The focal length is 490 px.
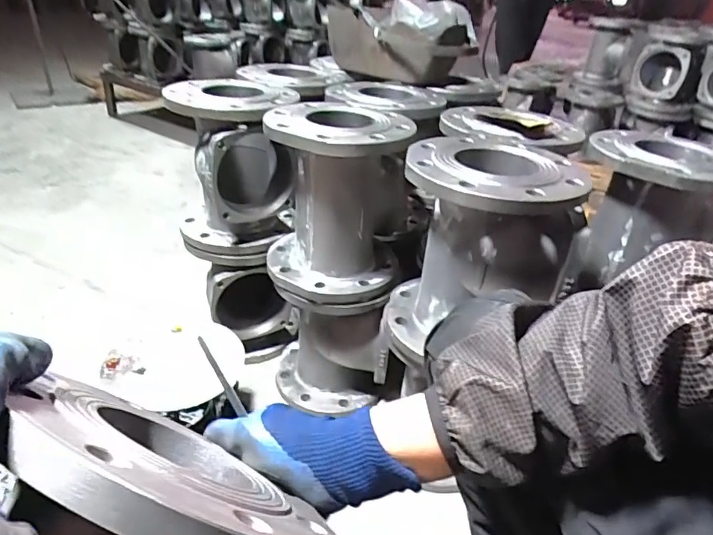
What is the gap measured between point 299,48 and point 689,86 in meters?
1.677

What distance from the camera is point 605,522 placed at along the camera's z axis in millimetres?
324

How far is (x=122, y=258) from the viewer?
126.2 cm

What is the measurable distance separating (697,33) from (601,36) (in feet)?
1.062

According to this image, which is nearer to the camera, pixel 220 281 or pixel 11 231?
pixel 220 281

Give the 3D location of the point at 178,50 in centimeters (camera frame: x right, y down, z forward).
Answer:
(-71.1, -86.9, 195.1)

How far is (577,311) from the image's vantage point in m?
0.328

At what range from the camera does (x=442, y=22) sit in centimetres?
99.1

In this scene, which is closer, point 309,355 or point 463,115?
point 463,115

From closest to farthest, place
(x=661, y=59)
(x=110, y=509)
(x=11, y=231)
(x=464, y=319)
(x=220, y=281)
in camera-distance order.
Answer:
(x=110, y=509) → (x=464, y=319) → (x=220, y=281) → (x=11, y=231) → (x=661, y=59)

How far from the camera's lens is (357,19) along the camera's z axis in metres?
0.981

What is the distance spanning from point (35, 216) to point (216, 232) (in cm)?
89.9

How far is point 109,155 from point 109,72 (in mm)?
452

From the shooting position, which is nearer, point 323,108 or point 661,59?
point 323,108

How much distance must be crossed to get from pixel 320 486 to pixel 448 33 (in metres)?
0.828

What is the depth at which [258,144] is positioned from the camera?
2.880ft

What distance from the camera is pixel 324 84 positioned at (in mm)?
948

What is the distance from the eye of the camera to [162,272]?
3.816ft

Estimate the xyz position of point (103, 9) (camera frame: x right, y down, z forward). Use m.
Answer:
(-0.954, -0.973, 1.837)

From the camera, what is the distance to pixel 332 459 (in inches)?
12.96

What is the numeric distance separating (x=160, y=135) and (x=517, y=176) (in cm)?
190.6

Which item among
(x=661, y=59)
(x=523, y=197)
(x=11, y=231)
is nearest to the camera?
(x=523, y=197)

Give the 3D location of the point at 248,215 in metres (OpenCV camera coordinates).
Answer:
(-0.180, -0.086, 0.810)
